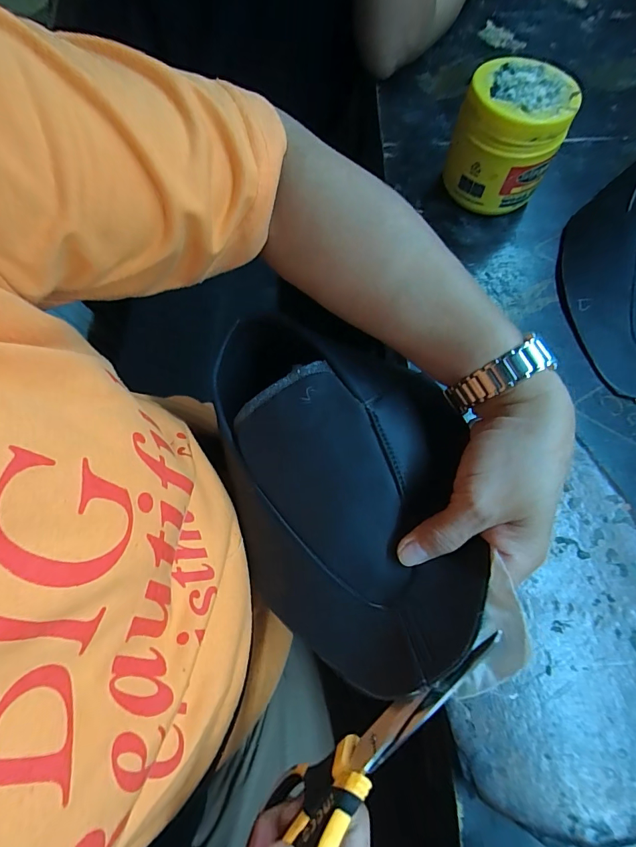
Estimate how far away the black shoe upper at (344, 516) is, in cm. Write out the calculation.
Endpoints: (310, 331), (384, 700)
Real size ≈ 24.9 cm
Size in pixels = sqrt((384 - 310)^2 + (700 - 331)^2) = 376 px
Focal length ≈ 400 px
Depth = focal length * real size / size in pixels = 400 * 24.9 / 376 = 26.5 cm
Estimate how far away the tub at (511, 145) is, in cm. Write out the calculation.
Endpoints: (541, 61), (468, 211)
Real size ≈ 15.4 cm
Size in pixels = sqrt((541 - 468)^2 + (211 - 61)^2) = 167 px
Depth = focal length * real size / size in pixels = 400 * 15.4 / 167 = 36.9 cm
